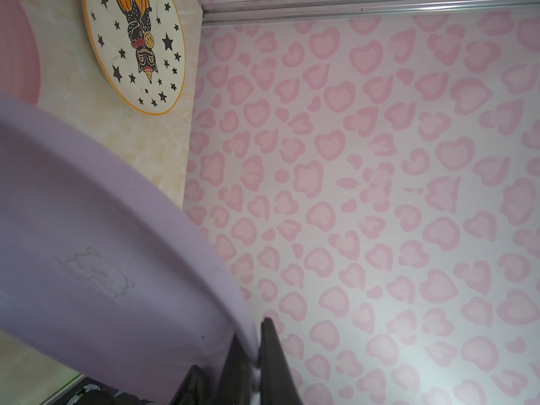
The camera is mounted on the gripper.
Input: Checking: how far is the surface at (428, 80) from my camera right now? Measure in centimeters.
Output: 53.1 cm.
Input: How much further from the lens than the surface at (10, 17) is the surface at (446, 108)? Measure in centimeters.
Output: 32.6 cm.
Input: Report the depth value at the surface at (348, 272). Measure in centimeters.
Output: 57.5 cm.
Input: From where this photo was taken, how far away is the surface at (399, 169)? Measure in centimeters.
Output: 55.0 cm.
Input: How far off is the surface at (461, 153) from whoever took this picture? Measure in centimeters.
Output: 52.7 cm.
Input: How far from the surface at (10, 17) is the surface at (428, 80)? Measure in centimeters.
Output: 69.4 cm.
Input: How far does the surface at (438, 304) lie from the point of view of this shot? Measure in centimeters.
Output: 54.5 cm.
